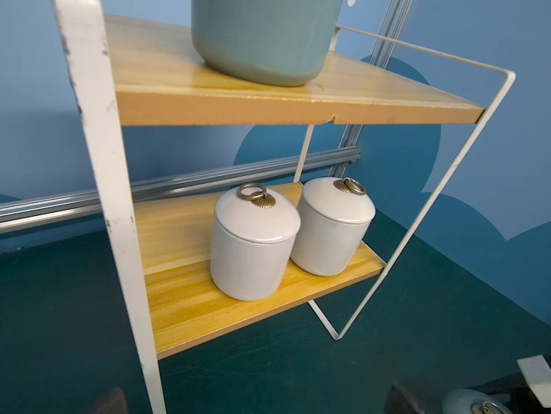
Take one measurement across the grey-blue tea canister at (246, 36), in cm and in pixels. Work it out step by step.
Real span ≈ 6.7 cm
Edges: (192, 36), (331, 36)
Span in pixels = 331 − 192 = 139 px
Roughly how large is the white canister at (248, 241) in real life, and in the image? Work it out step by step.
Real span ≈ 9.5 cm
Edges: (230, 296), (266, 188)
Span in pixels = √((266 − 230)² + (296 − 188)²) = 114 px
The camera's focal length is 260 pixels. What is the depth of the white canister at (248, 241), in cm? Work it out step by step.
Distance from the camera = focal length × real span / span in pixels = 260 × 9.5 / 114 = 21.7 cm
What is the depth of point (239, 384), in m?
0.339
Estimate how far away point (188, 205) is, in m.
0.339
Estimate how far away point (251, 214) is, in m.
0.205
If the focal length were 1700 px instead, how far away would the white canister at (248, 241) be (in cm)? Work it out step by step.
Distance from the camera = focal length × real span / span in pixels = 1700 × 9.5 / 114 = 141.7 cm
